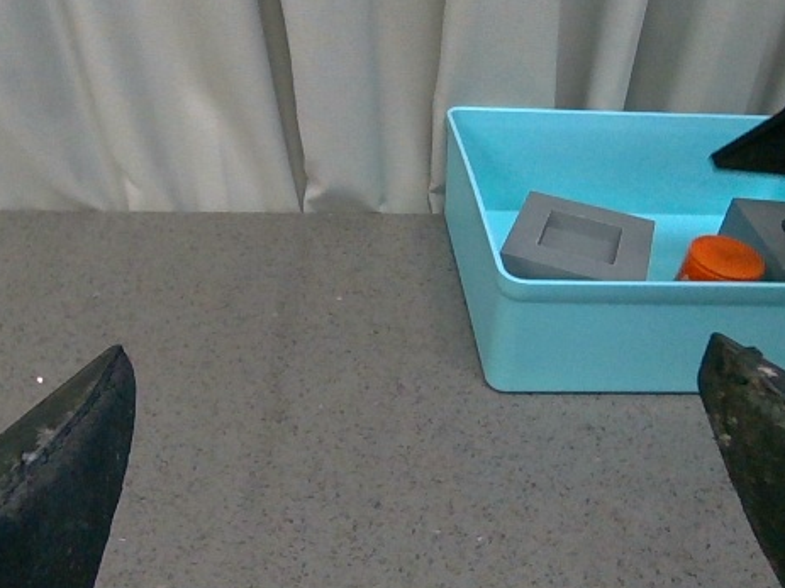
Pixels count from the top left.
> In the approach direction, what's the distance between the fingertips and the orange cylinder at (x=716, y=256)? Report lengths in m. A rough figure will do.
0.30 m
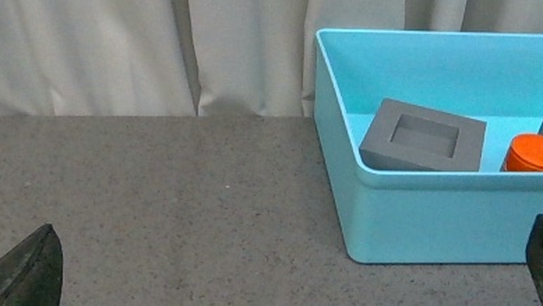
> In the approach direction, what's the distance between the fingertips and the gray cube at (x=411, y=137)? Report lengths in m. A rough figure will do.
0.33 m
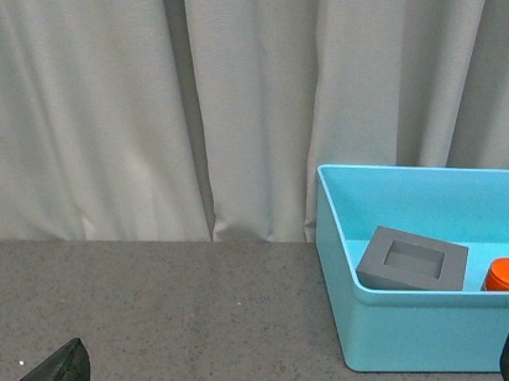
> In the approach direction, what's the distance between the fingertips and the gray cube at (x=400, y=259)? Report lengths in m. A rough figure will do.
0.33 m
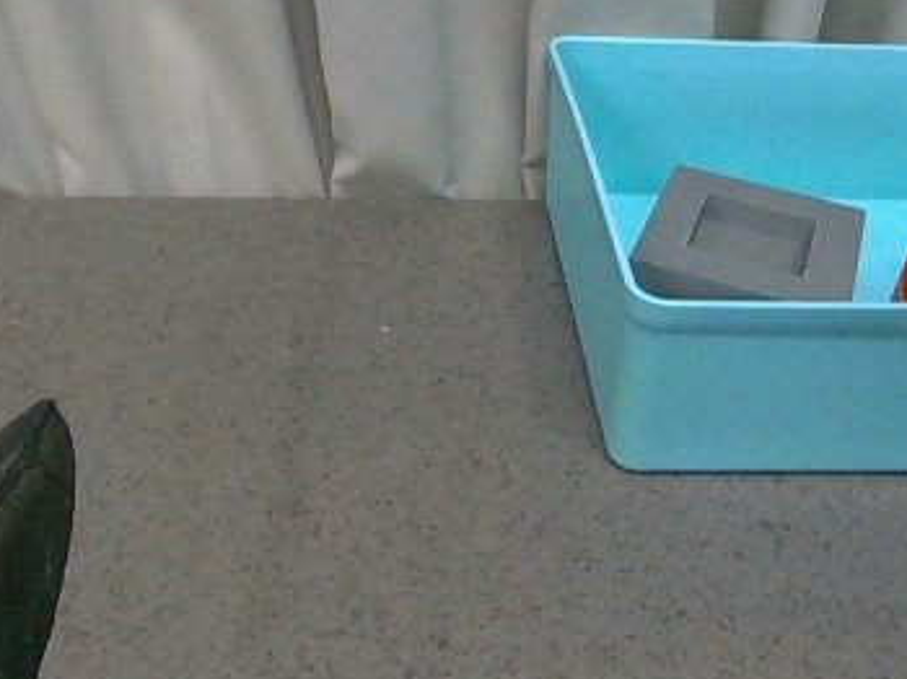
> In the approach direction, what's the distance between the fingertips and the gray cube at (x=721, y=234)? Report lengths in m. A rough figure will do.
0.33 m
